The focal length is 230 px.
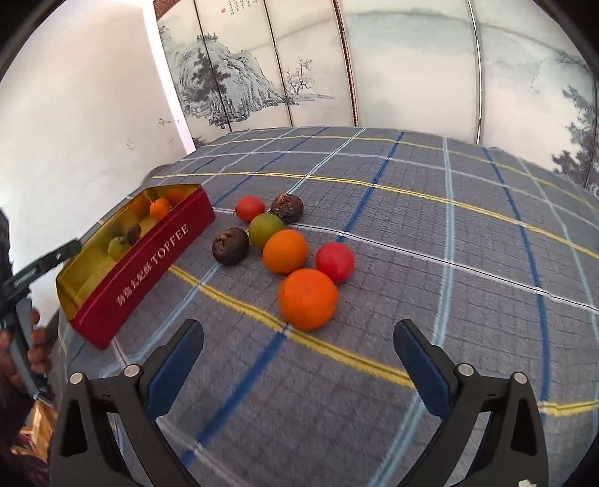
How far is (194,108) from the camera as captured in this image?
1.360 m

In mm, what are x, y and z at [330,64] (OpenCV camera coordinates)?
(131, -780, 702)

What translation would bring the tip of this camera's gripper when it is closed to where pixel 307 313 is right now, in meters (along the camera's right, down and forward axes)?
(0.005, 0.000, 0.010)

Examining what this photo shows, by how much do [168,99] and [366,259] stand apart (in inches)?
81.13

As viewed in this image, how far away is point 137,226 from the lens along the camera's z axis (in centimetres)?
29.0

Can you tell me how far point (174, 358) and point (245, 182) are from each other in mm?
330

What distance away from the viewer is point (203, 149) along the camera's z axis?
0.666 m

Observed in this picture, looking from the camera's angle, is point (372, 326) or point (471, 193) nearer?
point (372, 326)

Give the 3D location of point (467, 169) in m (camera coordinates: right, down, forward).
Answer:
(0.282, -0.142, 0.290)

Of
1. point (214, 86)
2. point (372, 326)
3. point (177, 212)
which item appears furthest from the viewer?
point (214, 86)

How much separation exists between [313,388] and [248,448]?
0.058 m

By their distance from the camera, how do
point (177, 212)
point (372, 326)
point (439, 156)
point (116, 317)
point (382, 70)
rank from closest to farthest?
point (372, 326) < point (116, 317) < point (177, 212) < point (439, 156) < point (382, 70)

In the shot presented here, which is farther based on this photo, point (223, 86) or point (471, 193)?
point (223, 86)

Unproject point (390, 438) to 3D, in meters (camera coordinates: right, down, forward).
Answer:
(0.052, 0.104, 0.091)

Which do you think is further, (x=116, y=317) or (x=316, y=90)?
(x=316, y=90)

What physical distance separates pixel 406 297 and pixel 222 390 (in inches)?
5.81

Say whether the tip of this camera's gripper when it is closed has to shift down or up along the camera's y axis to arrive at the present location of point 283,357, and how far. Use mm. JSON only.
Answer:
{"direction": "down", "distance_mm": 33}

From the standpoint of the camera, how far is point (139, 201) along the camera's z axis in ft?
1.087

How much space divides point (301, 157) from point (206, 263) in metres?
0.279

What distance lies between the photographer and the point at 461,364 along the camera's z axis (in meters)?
0.062

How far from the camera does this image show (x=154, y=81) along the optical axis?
46.08 inches

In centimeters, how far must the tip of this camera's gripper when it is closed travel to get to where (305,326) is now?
1.7

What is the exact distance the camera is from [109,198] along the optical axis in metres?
1.237

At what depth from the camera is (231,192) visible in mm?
346

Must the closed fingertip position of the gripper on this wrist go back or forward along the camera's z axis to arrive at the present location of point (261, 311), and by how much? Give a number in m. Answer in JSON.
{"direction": "forward", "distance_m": 0.046}

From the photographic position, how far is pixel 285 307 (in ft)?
0.476

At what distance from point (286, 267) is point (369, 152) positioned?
0.307 m
